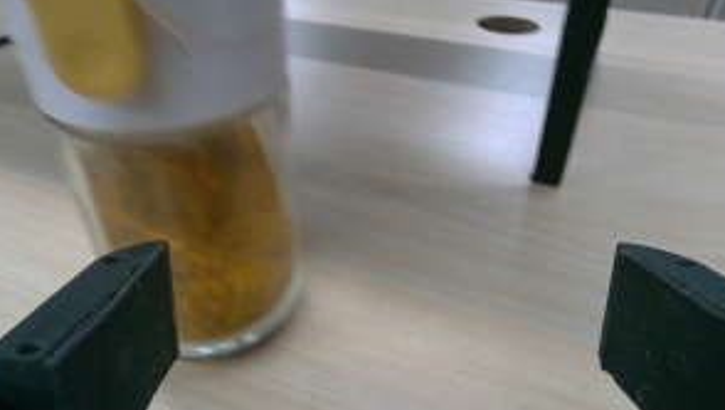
The jar near column 191, row 184 and the surface at column 235, row 354: distance?
A) 0.019 meters
B) 0.117 meters
C) 0.034 meters
D) 0.063 meters
=> D)
From the camera's point of view, which is nearer: the jar near column 191, row 184 or the surface at column 235, row 354?
A) the jar near column 191, row 184
B) the surface at column 235, row 354
=> A)
Determine whether the surface at column 499, row 139 or the surface at column 541, row 243 is closer to the camera.
A) the surface at column 541, row 243
B) the surface at column 499, row 139
=> A)
How far off is the surface at column 494, row 70 from whoever took this picture?
A) 0.334 meters
B) 0.560 meters
C) 0.199 meters
=> A)
Find the distance between the surface at column 53, row 221 and the camera.
A) 0.122 meters
B) 0.205 meters
=> B)
